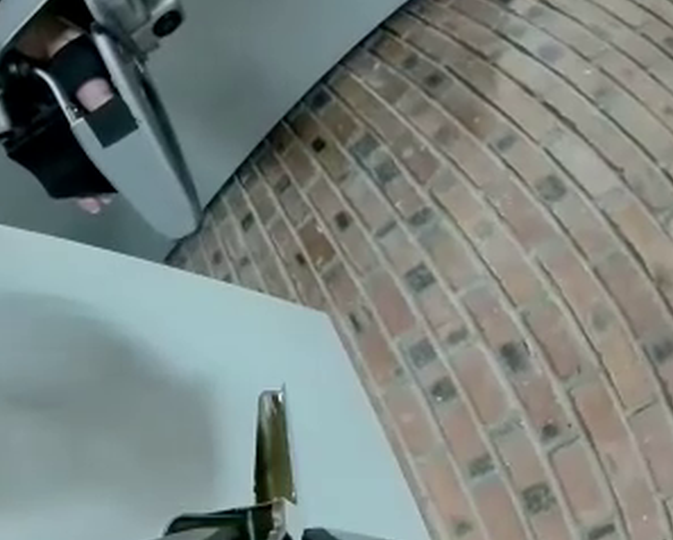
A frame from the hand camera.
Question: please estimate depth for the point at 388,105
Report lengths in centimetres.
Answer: About 66 centimetres from the camera.

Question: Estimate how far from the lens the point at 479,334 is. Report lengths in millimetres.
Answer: I'd estimate 496 millimetres.

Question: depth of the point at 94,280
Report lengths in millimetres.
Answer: Depth: 259 millimetres.

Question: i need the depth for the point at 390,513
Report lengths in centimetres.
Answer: The depth is 38 centimetres.

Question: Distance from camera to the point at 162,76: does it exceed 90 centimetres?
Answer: no

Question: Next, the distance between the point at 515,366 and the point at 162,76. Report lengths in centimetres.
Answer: Straight line: 71 centimetres.

